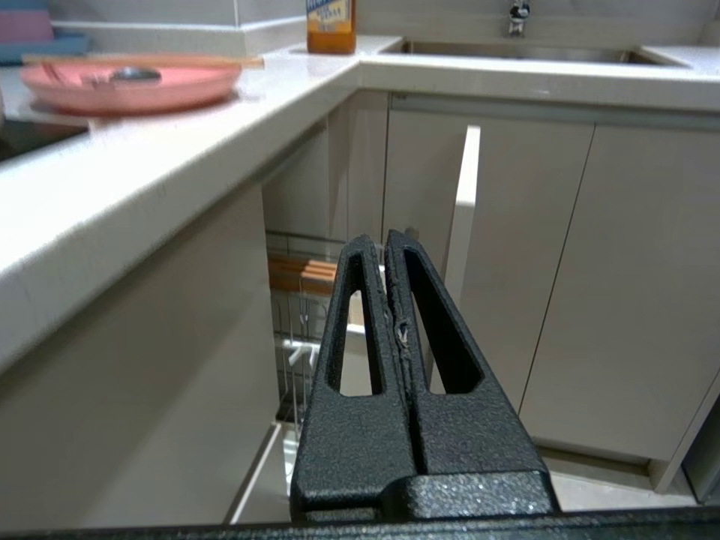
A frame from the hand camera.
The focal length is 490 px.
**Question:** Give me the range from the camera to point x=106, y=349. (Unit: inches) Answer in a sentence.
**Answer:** The range from the camera to point x=106, y=349 is 11.8 in.

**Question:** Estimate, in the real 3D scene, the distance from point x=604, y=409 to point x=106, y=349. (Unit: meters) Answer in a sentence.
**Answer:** The actual distance between point x=604, y=409 and point x=106, y=349 is close to 0.990 m.

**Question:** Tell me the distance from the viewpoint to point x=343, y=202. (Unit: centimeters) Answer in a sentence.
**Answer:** Seen from the camera, point x=343, y=202 lies at a depth of 88.6 cm.

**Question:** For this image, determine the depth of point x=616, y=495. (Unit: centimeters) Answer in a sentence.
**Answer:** Seen from the camera, point x=616, y=495 lies at a depth of 107.2 cm.

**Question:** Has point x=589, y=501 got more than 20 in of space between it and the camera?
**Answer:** Yes

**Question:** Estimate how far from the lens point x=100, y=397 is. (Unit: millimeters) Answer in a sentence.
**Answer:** The camera sees point x=100, y=397 at a depth of 300 mm.

